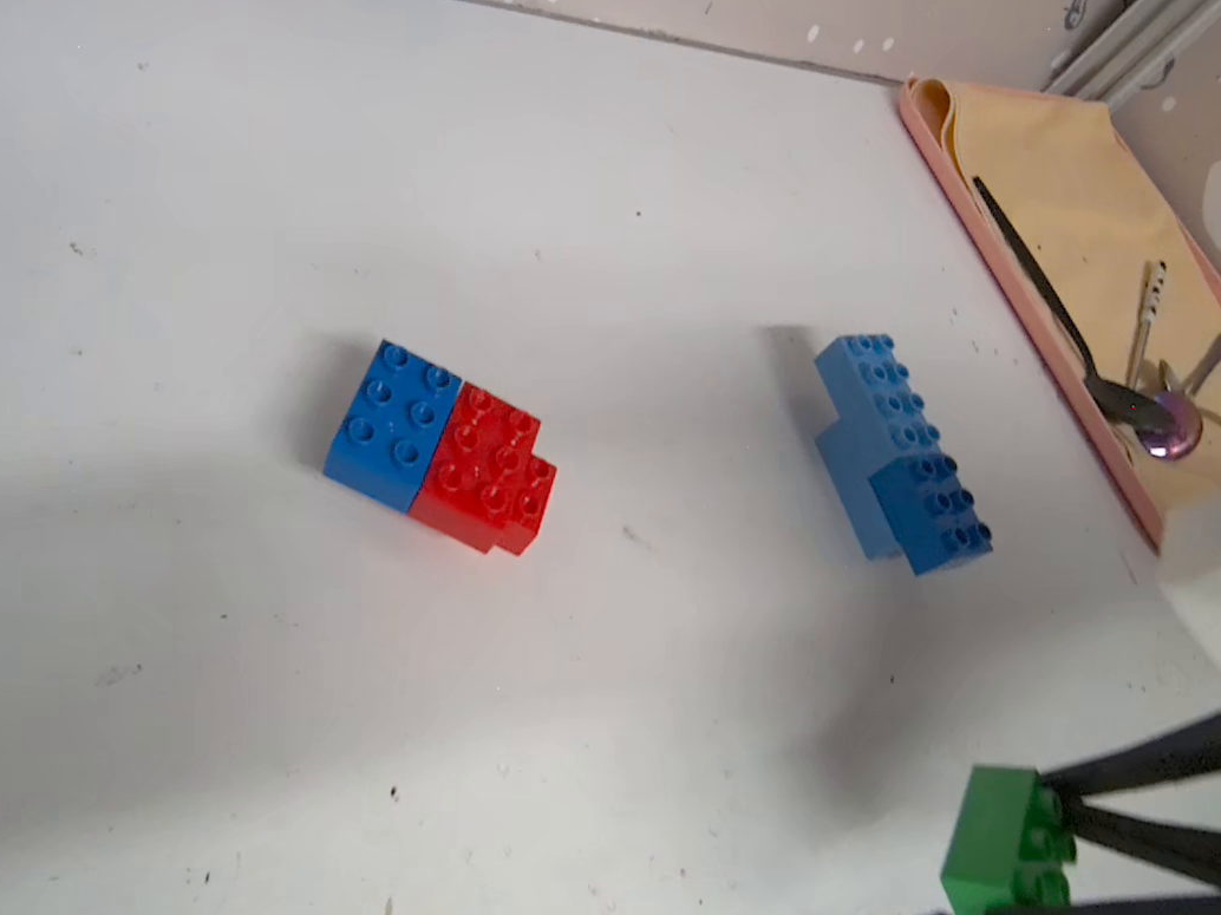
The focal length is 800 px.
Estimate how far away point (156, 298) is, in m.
0.303
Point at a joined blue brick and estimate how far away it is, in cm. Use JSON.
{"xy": [398, 412], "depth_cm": 29.0}
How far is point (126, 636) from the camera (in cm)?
25.0
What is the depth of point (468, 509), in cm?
28.7
